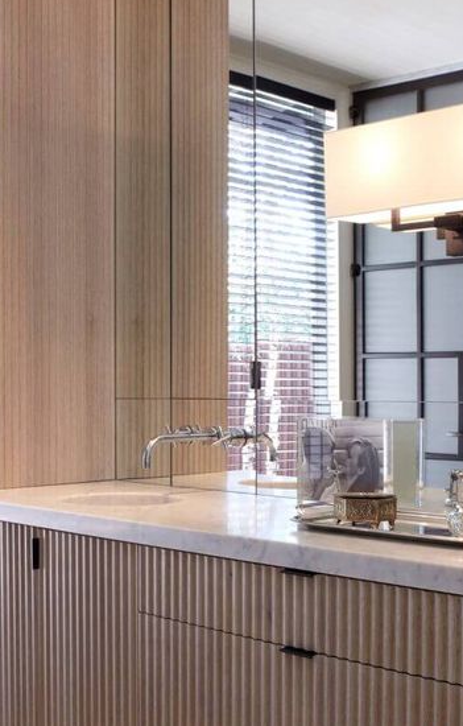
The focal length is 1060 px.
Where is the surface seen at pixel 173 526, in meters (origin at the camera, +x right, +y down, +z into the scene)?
(-0.12, 0.33, 2.10)

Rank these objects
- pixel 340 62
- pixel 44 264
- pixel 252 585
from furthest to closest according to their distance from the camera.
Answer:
1. pixel 44 264
2. pixel 340 62
3. pixel 252 585

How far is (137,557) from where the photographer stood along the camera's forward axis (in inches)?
84.8

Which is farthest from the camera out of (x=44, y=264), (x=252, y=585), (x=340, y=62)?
(x=44, y=264)

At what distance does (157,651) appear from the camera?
2097 mm

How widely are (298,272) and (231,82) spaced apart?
555 mm

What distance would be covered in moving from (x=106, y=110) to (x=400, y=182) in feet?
3.73

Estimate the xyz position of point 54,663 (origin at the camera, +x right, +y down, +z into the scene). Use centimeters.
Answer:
(-40, 68, 235)

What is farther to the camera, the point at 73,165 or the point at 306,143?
the point at 73,165

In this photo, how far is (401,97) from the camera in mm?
2265

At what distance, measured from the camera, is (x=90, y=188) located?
3.01 meters

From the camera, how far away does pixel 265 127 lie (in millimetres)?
2610

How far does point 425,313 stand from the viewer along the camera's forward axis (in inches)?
87.2

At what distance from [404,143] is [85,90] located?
113 cm

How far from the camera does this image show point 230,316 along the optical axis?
8.94 ft

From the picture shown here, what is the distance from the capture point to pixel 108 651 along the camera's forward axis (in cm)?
221

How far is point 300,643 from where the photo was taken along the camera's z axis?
1.82 meters

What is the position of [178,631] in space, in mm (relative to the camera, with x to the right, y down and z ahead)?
(-103, 527, 2054)

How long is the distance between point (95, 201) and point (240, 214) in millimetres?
522

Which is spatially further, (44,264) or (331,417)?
(44,264)

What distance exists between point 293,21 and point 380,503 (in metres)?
1.20

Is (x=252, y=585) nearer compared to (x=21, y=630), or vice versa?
(x=252, y=585)

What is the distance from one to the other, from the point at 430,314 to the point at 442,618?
79cm
